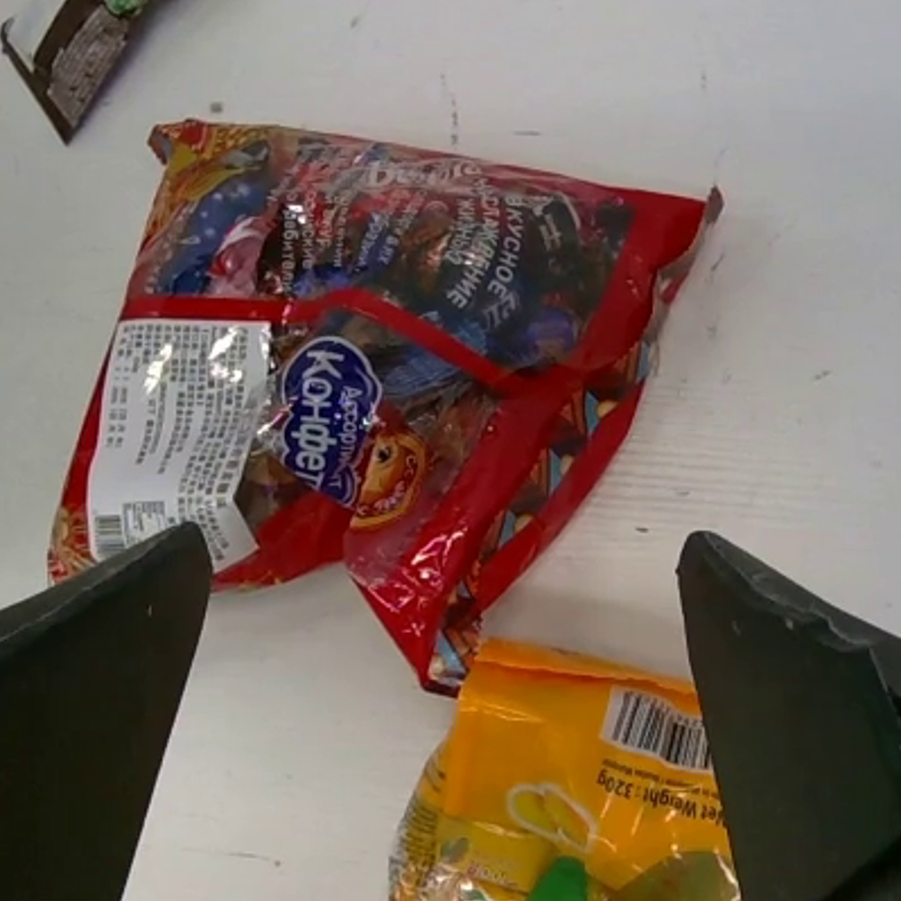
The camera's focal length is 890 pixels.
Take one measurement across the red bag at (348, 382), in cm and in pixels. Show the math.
Physical span ≈ 19.2 cm
Endpoints: (117, 324), (614, 449)
Span in pixels = √((614 − 117)² + (449 − 324)²) = 512 px
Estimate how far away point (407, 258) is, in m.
0.304
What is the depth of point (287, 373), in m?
0.287
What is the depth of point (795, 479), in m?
0.343
